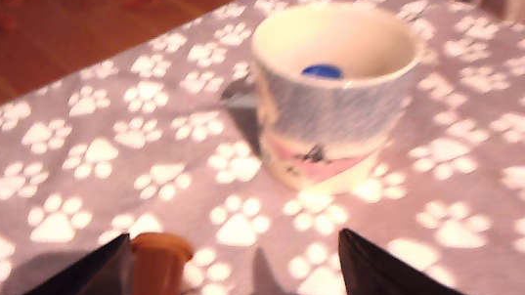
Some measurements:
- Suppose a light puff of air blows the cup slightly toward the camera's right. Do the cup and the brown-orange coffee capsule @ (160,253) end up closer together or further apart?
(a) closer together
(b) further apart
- b
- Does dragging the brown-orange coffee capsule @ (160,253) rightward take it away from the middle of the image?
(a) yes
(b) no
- b
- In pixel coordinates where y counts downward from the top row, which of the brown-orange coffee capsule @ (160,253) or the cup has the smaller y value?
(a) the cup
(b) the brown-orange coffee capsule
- a
